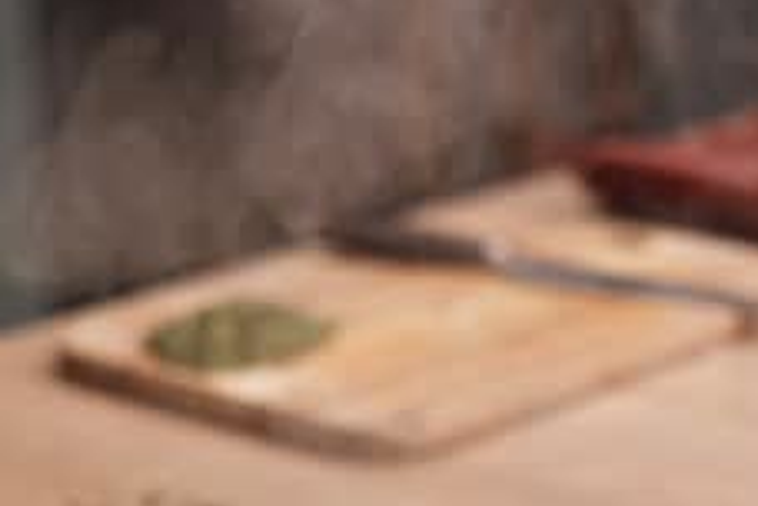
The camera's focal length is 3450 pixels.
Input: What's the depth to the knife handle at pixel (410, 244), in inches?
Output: 68.6 in
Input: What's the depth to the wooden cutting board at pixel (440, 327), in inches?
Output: 64.9 in
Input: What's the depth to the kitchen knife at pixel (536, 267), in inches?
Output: 67.0 in
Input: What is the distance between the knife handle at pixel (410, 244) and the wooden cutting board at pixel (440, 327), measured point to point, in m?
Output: 0.108 m
